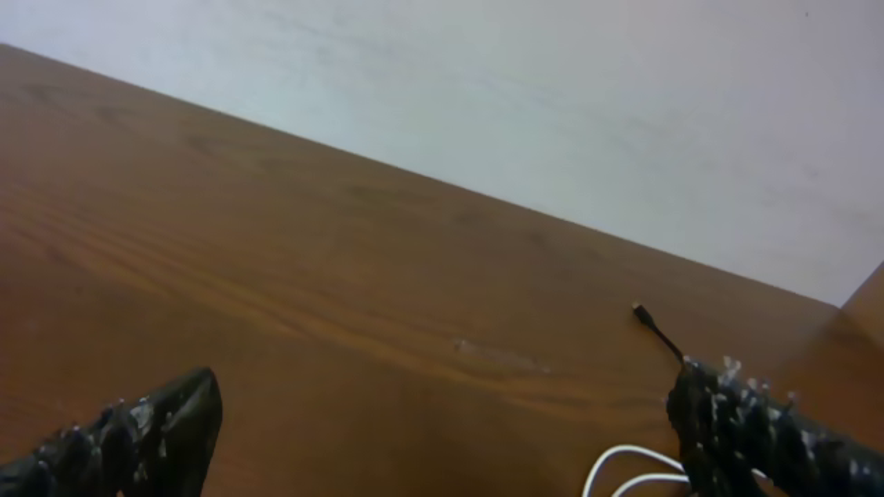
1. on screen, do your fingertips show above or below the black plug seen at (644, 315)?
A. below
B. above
A. below
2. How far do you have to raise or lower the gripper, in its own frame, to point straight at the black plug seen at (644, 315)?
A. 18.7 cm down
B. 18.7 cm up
A. 18.7 cm down
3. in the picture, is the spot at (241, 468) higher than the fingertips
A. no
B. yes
A. no
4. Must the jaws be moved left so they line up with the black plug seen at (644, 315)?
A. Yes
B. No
B. No
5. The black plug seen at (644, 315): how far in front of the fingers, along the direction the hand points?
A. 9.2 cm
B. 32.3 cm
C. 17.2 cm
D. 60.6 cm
B. 32.3 cm
